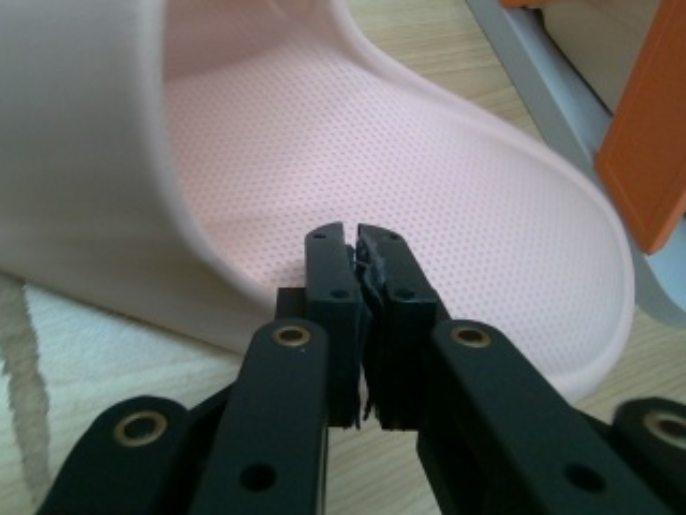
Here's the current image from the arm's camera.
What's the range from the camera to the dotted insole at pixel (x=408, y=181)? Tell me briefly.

The dotted insole at pixel (x=408, y=181) sits about 137 mm away.

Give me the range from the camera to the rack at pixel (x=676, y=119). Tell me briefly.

The depth is 150 mm.

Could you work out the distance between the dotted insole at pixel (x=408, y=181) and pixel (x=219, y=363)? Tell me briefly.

74 mm or so.

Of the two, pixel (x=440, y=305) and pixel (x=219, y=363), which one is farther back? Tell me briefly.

Pixel (x=219, y=363).

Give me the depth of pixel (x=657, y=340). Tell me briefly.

Close to 178 mm.

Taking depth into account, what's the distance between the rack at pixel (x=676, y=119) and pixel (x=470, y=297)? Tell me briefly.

They're about 98 mm apart.

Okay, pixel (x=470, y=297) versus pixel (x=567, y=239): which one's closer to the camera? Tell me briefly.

Pretty sure it's pixel (x=470, y=297).

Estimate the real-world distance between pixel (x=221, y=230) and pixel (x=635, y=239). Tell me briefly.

About 145 mm, straight-line.

